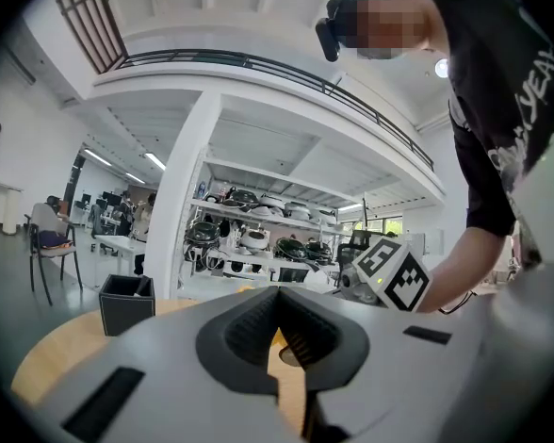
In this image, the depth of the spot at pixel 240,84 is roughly 1.21 metres.
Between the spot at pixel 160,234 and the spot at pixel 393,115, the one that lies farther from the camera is the spot at pixel 393,115.
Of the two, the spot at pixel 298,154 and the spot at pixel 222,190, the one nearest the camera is the spot at pixel 222,190.
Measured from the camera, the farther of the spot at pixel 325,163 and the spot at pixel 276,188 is the spot at pixel 325,163.
